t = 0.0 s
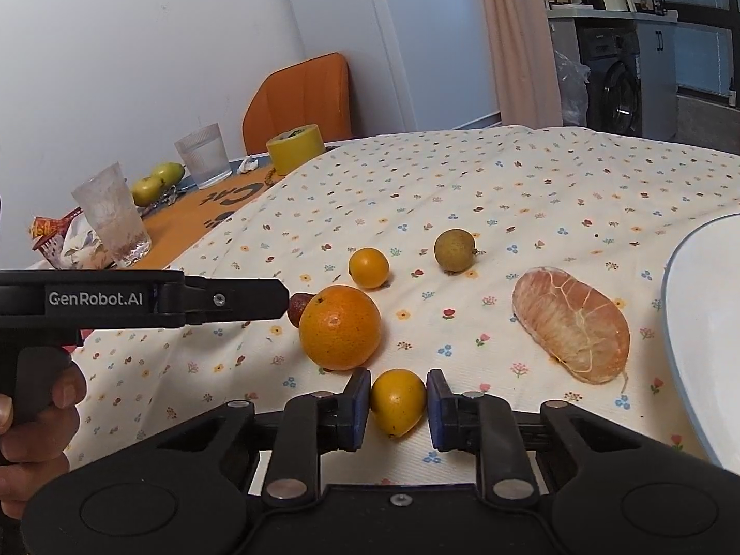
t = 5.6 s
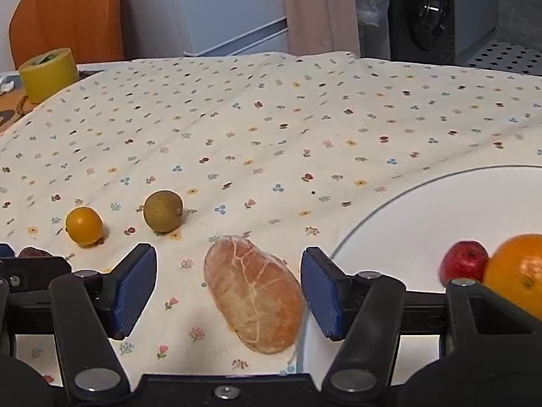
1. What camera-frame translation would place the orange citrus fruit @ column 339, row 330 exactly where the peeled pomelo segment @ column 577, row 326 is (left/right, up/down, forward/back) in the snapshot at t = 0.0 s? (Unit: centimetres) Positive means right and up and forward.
[10.9, 0.3, -1.7]
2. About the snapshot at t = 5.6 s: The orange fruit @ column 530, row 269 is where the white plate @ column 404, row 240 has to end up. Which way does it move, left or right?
right
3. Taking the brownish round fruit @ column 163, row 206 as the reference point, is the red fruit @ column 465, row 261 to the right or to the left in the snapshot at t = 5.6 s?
right
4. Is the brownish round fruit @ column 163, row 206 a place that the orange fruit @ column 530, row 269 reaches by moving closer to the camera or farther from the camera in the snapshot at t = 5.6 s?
farther
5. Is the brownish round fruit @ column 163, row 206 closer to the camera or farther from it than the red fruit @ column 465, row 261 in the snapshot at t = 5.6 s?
farther
